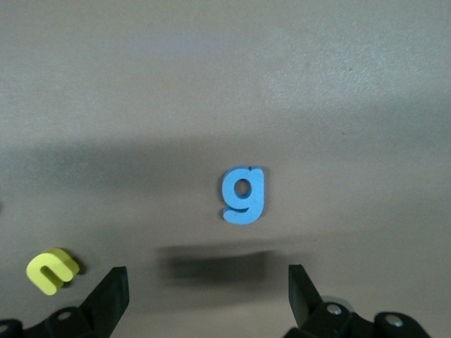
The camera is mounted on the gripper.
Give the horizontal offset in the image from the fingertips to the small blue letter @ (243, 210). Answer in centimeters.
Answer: 2.0 cm right
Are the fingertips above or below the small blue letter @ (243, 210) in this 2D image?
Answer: below
